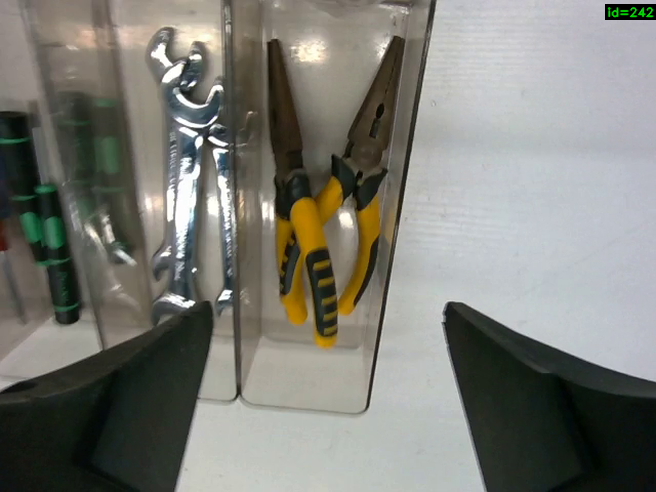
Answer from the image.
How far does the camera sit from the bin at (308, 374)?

304 millimetres

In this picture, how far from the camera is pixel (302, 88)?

224 millimetres

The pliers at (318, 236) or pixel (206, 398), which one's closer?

The pliers at (318, 236)

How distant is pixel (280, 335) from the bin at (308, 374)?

37 millimetres

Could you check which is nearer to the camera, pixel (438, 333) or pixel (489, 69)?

Pixel (489, 69)

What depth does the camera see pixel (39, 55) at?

222 millimetres

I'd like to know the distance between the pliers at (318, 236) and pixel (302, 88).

83 millimetres

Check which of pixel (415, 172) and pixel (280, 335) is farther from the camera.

Pixel (280, 335)

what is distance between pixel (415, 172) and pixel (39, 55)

223 millimetres

